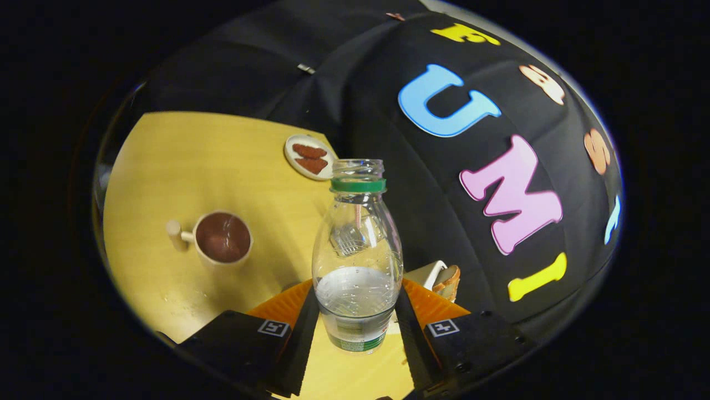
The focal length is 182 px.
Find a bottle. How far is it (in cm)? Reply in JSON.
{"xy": [357, 261], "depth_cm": 9.6}
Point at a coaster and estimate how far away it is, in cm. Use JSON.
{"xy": [309, 157], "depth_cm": 57.7}
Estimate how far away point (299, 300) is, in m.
0.104
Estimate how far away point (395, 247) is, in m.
0.102
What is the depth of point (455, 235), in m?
0.539
